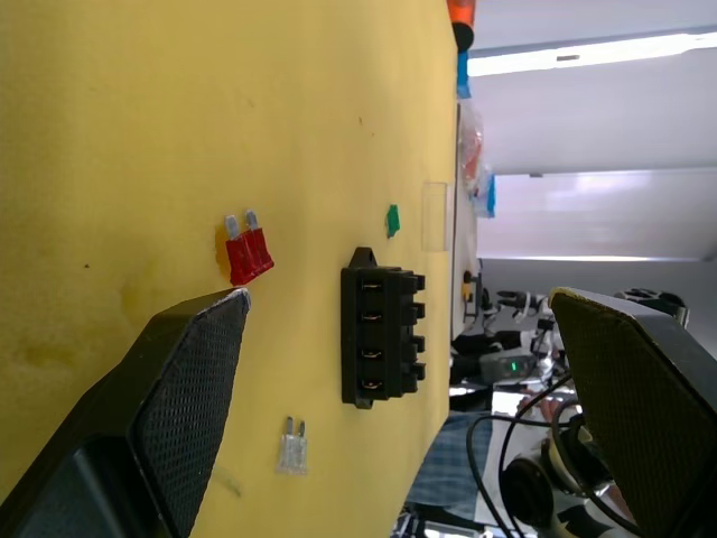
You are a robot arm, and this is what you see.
[INFO] distance from camera to point (145, 136): 8.9 cm.
[INFO] the green fuse at (391, 221) camera depth: 27.7 cm.
[INFO] point (90, 72) camera range: 7.7 cm.
[INFO] camera depth of point (89, 406): 5.9 cm.
[INFO] point (184, 179) camera range: 10.0 cm.
